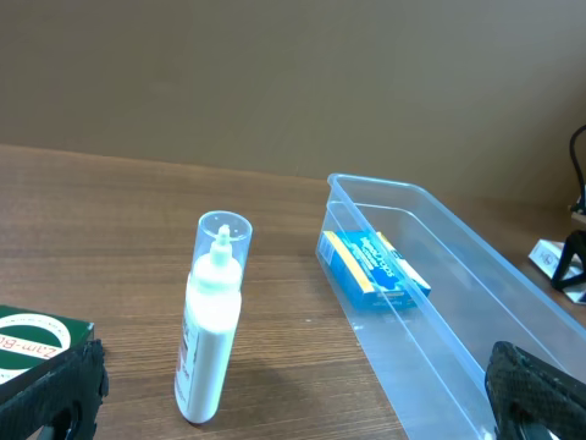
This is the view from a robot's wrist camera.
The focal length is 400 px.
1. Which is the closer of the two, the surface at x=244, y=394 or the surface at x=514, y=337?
The surface at x=244, y=394.
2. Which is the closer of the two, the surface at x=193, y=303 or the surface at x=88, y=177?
The surface at x=193, y=303.
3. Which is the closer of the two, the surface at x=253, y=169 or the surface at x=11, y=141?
The surface at x=11, y=141.
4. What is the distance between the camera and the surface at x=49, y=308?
Approximately 31.2 cm.
